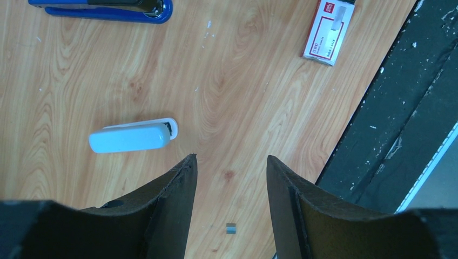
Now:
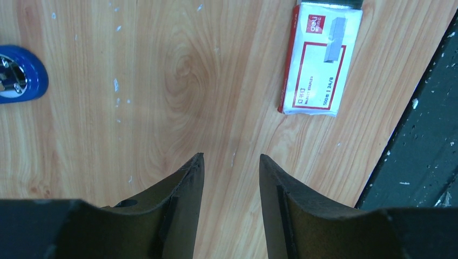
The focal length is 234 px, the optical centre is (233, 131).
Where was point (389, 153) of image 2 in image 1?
[364, 102]
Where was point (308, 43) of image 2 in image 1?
[323, 17]
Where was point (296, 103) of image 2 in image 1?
[312, 52]
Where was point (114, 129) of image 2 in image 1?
[198, 52]
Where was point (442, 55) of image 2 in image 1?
[398, 42]
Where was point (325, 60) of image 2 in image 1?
[331, 28]
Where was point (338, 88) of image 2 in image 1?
[337, 47]
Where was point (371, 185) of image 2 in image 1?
[351, 124]
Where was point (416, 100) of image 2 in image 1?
[382, 68]
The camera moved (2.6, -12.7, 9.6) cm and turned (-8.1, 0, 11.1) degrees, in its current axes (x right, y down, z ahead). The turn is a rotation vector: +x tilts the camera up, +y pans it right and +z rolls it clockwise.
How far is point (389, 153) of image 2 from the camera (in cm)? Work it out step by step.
In image 1: (364, 102)
Lens distortion: small
Corrected for the turn = (364, 102) rotated by (8.1, 0, -11.1) degrees = (357, 42)
Parallax in y = 42 - 153 = -111 px
Pixels from centre = 42 - 131 = -89 px
Depth = (focal length · move down - pixels from centre · move ahead) / parallax = (234 · (-12.7) - (-89) · 9.6) / (-111) = (-2971.8 - (-854.4)) / (-111) = -2117.4 / (-111) = 19.1 cm
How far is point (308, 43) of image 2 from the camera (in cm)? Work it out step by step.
In image 1: (323, 17)
Lens distortion: small
Corrected for the turn = (323, 17) rotated by (8.1, 0, -11.1) degrees = (302, -44)
Parallax in y = -44 - 43 = -87 px
Pixels from centre = -44 - 131 = -175 px
Depth = (focal length · move down - pixels from centre · move ahead) / parallax = (234 · (-12.7) - (-175) · 9.6) / (-87) = (-2971.8 - (-1680)) / (-87) = -1291.8 / (-87) = 14.8 cm
